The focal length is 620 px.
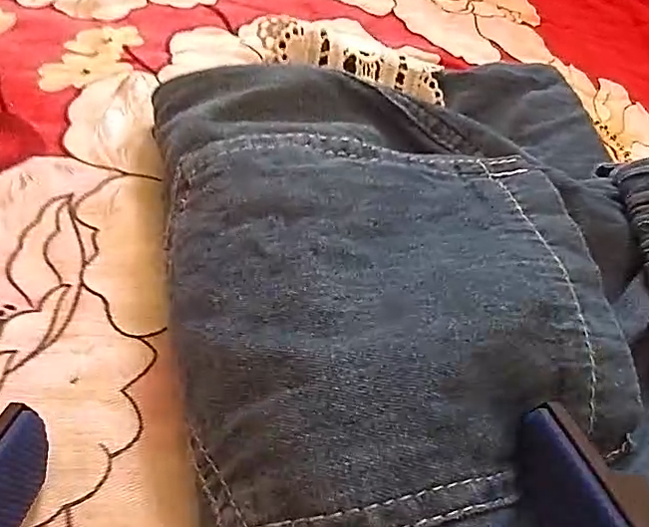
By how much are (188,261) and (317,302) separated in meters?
0.033

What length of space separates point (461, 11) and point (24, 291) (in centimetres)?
28.1

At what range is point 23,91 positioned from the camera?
7.19 inches

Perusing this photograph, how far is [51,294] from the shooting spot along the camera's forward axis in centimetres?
14.1

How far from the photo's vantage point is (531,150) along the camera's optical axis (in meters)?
0.225

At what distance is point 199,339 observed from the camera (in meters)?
0.123

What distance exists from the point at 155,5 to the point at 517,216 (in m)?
0.179

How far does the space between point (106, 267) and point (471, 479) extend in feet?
0.336

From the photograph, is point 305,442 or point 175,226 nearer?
point 305,442

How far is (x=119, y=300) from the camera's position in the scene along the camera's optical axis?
147 millimetres

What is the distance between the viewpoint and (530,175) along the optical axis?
6.21 inches

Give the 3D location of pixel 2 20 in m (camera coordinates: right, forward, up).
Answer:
(-0.125, 0.203, 0.095)

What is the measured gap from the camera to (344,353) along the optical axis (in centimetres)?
11.4

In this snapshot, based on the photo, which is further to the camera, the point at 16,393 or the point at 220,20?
the point at 220,20

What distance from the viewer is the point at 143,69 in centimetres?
20.6

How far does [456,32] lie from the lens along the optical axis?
1.006 ft

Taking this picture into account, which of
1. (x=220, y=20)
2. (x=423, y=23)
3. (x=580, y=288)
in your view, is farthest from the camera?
(x=423, y=23)

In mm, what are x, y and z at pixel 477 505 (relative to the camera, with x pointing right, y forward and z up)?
(27, 99, -42)

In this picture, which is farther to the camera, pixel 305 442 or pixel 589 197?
pixel 589 197

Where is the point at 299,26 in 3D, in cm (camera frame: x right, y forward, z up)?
(-0.7, 18.4, 7.5)

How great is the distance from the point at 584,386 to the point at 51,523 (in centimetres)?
11.0

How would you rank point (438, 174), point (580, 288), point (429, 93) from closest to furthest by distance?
point (580, 288), point (438, 174), point (429, 93)

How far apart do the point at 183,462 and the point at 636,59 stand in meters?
0.416
